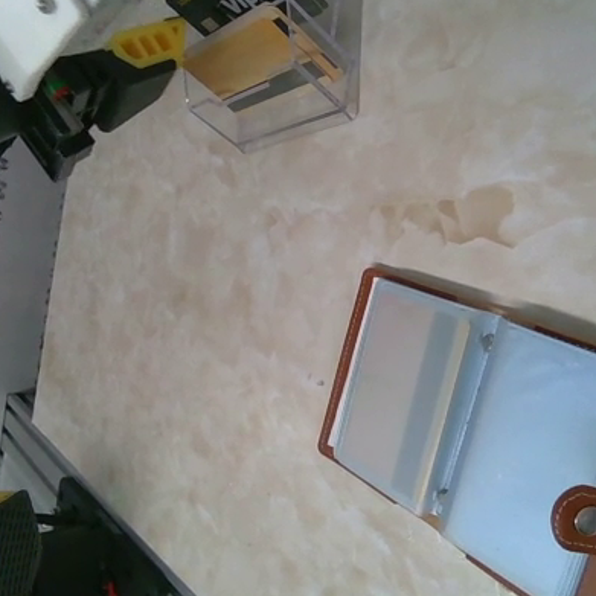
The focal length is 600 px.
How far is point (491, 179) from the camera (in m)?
0.27
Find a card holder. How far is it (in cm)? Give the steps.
Pixel: (494, 447)
Edge pixels: (454, 544), (537, 325)
Size in pixels = sqrt((537 - 454)^2 + (544 - 325)^2) = 234 px
True size: about 9.8 cm
Distance from the camera = focal length * true size / size in pixels = 600 * 9.8 / 234 = 25.1 cm
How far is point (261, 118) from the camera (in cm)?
38.2
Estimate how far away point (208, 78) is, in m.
0.36
